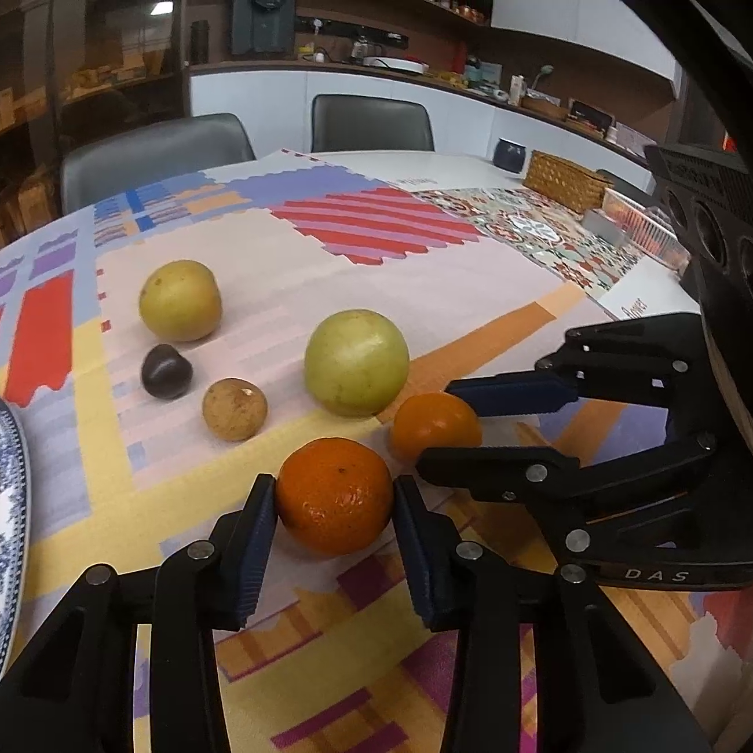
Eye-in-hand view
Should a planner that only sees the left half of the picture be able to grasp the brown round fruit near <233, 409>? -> Yes.
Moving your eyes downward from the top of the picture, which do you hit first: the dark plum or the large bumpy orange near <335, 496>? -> The dark plum.
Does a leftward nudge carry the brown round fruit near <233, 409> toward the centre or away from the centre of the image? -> Away from the centre.
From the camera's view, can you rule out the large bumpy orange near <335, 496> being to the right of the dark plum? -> No.
